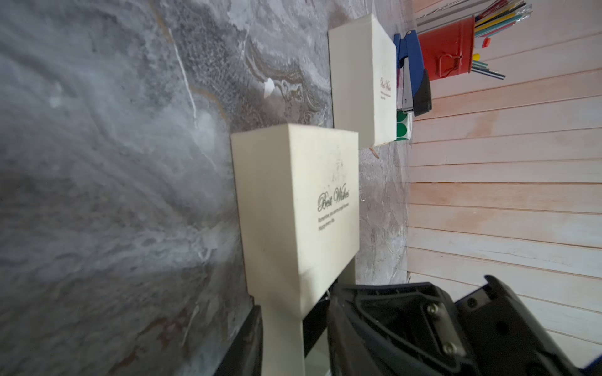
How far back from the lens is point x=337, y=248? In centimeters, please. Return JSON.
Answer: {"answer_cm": 12}
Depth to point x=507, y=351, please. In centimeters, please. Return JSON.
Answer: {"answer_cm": 11}
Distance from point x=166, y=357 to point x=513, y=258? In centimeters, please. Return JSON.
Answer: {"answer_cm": 79}
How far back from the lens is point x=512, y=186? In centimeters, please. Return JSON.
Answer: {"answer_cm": 55}
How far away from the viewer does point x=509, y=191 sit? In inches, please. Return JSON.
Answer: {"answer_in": 22}
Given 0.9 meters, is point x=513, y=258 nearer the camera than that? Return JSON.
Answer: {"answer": true}
